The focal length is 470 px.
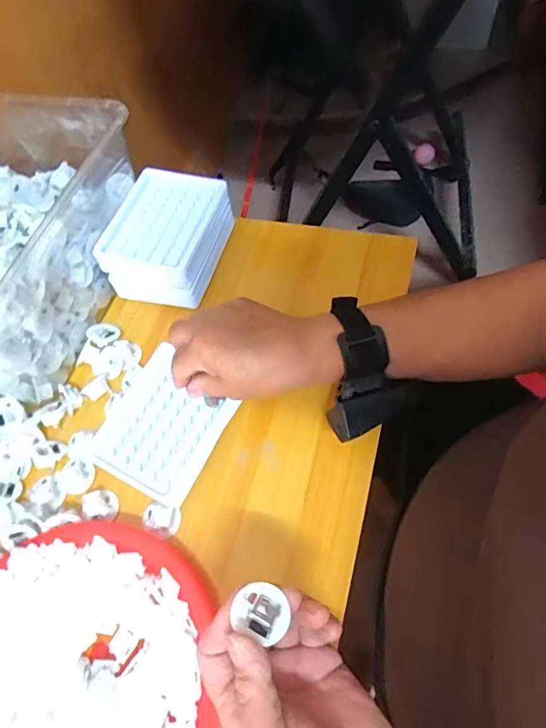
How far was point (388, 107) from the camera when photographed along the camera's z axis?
129.9 centimetres

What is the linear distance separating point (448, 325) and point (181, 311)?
289mm

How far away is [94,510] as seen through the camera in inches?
15.85

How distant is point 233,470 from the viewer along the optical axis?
1.351 feet

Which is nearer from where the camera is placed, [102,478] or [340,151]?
[102,478]

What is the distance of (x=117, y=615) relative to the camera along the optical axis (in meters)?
0.364

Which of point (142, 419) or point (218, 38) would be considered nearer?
point (142, 419)

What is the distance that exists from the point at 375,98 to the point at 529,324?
3.822 ft

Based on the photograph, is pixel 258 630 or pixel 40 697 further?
pixel 40 697

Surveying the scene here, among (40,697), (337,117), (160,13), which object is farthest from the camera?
(337,117)

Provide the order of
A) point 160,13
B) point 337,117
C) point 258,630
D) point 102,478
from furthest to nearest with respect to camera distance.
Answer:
point 337,117 → point 160,13 → point 102,478 → point 258,630

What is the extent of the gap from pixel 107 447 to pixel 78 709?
0.192 m

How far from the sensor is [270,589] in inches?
10.70

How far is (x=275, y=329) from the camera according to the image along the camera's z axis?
1.203 feet

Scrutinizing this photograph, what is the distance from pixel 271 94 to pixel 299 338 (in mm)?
1162

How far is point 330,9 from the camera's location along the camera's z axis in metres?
1.004

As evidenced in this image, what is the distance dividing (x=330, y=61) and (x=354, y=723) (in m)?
1.324

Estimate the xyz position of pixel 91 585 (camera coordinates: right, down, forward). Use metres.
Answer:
(-0.145, 0.178, 0.374)

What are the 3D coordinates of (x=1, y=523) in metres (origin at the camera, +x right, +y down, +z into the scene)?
(-0.235, 0.138, 0.404)

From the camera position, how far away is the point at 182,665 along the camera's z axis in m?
0.338

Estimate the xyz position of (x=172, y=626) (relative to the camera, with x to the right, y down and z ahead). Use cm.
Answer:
(-7.6, 19.7, 35.0)

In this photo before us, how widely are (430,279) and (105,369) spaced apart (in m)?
0.824

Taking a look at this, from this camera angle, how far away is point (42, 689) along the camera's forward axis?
0.340 metres
